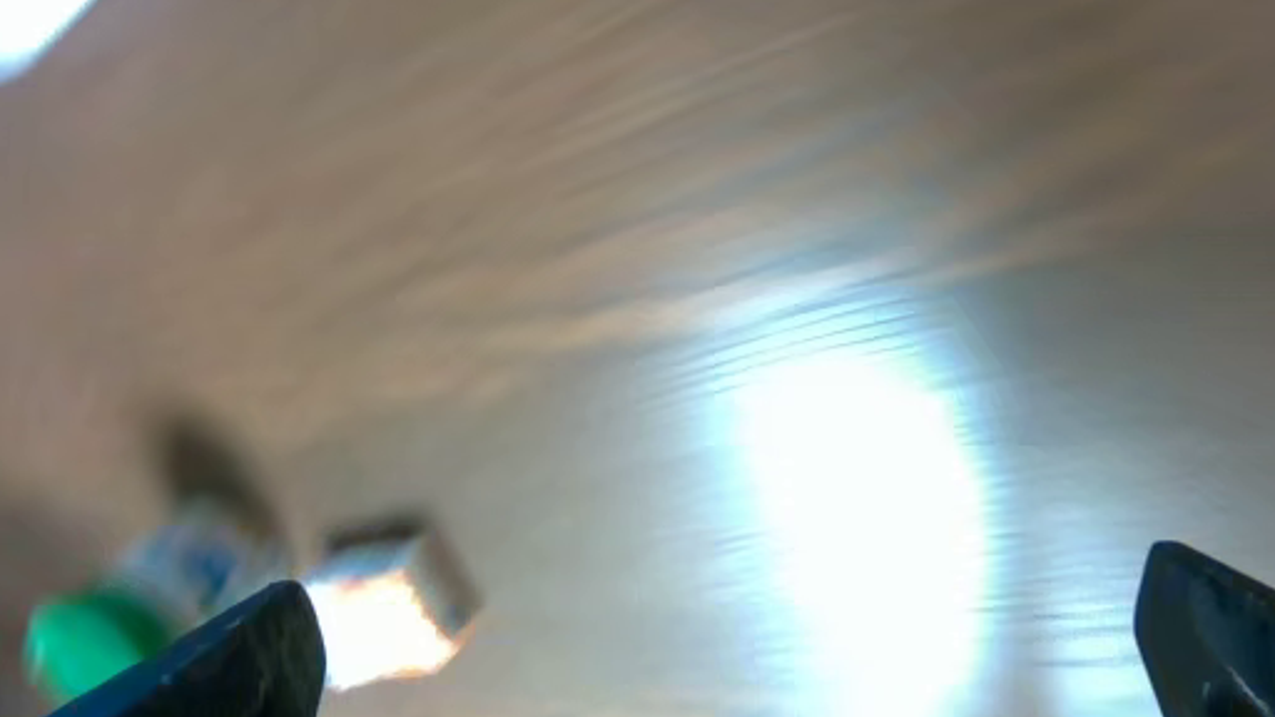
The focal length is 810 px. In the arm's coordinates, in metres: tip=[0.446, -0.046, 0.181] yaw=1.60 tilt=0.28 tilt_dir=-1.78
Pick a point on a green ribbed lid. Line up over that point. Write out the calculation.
Green ribbed lid: pixel (98, 631)
Going straight down, the gripper lands at: (870, 240)
Gap right in the image ≈ -0.302 m
Gap up in the image ≈ -0.172 m
Image right, in the arm's axes = (cos(yaw), sin(yaw)) = (cos(1.60), sin(1.60)) = (-0.029, 1.000)
Image up, in the arm's axes = (-sin(yaw), cos(yaw)) = (-1.000, -0.029)
Move = gap right * image right + gap up * image up = -0.302 * (-0.029, 1.000) + (-0.172) * (-1.000, -0.029) = (0.181, -0.297) m
Goal = tip + move = (0.446, -0.046) + (0.181, -0.297) = (0.627, -0.343) m
Length of the move = sqrt(0.181^2 + (-0.297)^2) = 0.348 m
Lined up before moving (within 0.02 m)? 0.348 >= 0.02, so no
